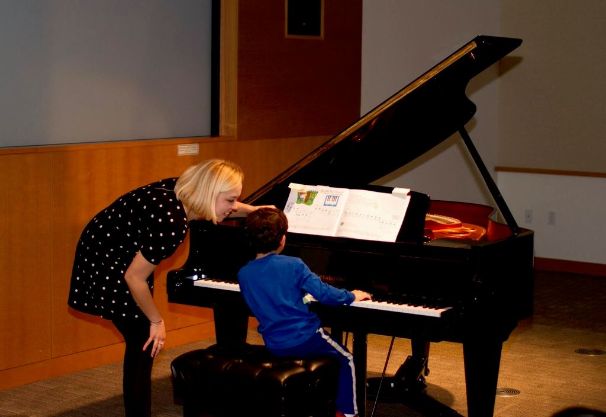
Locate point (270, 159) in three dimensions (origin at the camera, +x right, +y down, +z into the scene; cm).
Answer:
(-20, -30, 566)

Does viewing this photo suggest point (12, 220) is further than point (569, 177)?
No

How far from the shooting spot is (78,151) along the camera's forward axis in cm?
462

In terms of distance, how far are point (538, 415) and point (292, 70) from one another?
2656 mm

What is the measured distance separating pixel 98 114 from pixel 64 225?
62 cm

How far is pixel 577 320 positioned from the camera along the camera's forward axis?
19.4 ft

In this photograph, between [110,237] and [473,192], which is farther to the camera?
[473,192]

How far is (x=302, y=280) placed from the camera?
10.3 feet

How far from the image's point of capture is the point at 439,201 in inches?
171

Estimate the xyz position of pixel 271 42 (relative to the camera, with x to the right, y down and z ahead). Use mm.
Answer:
(-193, -1012, 5547)

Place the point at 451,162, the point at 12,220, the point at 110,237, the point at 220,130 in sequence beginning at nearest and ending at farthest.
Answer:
the point at 110,237
the point at 12,220
the point at 220,130
the point at 451,162

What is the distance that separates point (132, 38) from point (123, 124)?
465mm

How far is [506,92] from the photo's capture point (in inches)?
309

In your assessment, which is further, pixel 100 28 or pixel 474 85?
pixel 474 85

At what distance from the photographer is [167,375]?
4.65 metres

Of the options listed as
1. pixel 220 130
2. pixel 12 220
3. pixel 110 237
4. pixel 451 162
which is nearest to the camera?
pixel 110 237

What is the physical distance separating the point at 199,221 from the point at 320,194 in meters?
0.54

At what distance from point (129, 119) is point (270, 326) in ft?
7.13

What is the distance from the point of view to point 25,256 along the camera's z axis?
4461 mm

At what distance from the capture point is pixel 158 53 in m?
5.06

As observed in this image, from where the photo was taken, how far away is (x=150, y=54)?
5020mm

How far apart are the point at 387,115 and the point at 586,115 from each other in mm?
4227

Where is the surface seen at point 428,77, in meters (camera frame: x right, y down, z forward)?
(0.49, -0.51, 3.55)
